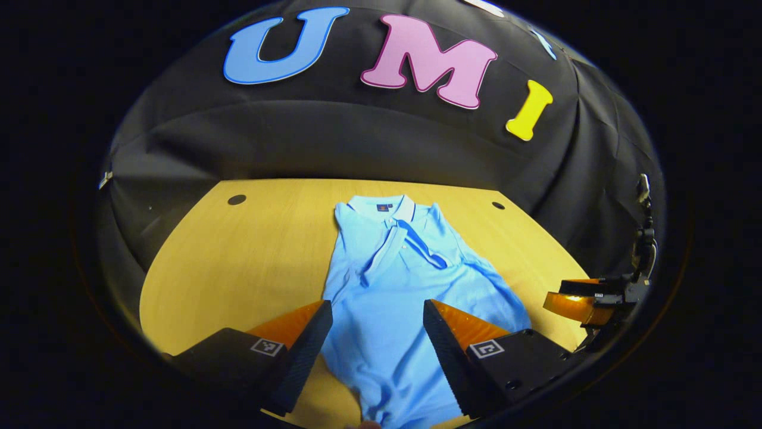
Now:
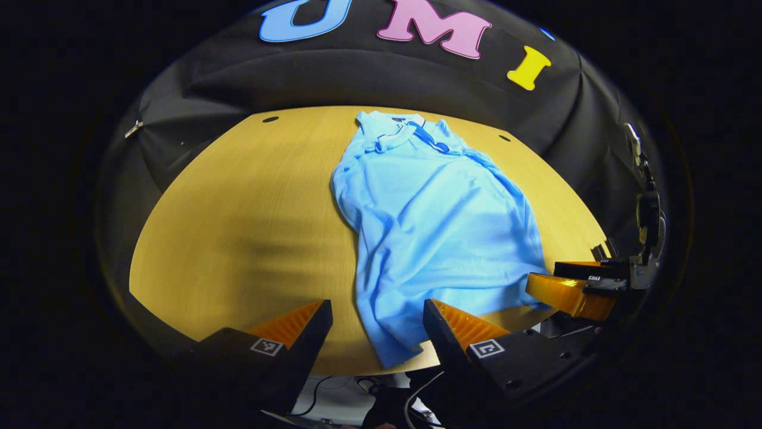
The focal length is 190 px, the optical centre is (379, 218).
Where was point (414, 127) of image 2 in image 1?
[405, 230]
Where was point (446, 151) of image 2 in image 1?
[444, 267]
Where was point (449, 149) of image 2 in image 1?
[446, 264]
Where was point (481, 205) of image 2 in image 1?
hidden
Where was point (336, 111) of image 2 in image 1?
[313, 185]
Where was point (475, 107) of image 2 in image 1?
[467, 172]
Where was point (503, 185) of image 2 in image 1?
[504, 299]
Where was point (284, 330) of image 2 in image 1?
on the gripper
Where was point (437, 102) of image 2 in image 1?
[427, 171]
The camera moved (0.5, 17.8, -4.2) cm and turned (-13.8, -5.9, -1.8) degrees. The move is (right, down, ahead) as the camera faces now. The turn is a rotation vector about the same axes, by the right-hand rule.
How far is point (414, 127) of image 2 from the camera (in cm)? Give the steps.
In image 1: (405, 230)
Lens distortion: too large to triangulate
Depth ~ 39.5 cm
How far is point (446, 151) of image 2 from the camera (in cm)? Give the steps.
In image 1: (444, 267)
Lens distortion: too large to triangulate
Depth ~ 34.9 cm
